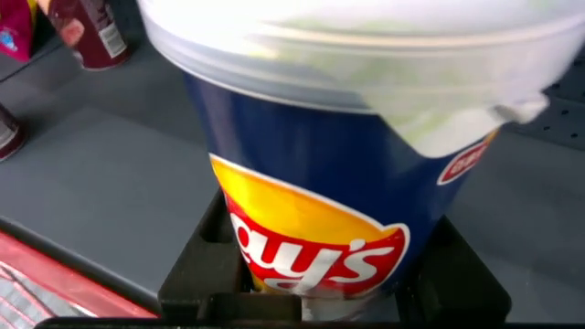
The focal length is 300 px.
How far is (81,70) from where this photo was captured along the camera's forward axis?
1.258ft

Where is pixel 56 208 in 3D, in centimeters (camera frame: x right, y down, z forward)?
(-20.5, 3.7, 25.9)

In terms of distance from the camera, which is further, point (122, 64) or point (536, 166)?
point (122, 64)

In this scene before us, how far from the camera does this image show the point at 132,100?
0.349 metres

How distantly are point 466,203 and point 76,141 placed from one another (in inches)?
15.34

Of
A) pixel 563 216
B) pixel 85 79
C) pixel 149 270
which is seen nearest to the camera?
pixel 149 270

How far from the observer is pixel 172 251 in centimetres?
23.8

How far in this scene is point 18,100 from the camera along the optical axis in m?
0.349

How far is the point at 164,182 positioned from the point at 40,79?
25.0 cm

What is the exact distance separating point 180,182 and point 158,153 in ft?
0.155

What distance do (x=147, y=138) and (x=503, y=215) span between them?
0.352 m

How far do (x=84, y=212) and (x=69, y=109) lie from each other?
0.491ft

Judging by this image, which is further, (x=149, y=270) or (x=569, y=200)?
(x=569, y=200)

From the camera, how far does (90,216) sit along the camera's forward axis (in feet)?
0.839

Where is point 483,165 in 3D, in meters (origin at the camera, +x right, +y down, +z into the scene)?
(0.193, 0.000, 0.303)

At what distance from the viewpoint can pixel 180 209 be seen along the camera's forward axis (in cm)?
26.2

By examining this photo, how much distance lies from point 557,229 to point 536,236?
23 millimetres

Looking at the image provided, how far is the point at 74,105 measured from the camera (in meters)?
0.340

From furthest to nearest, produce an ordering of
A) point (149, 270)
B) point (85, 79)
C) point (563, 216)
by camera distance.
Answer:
point (85, 79) > point (563, 216) > point (149, 270)

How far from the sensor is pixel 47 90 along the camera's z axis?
0.361 m

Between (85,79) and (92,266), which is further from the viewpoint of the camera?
(85,79)

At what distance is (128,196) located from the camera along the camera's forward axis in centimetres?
26.9

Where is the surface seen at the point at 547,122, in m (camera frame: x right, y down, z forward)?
(0.263, -0.045, 0.308)
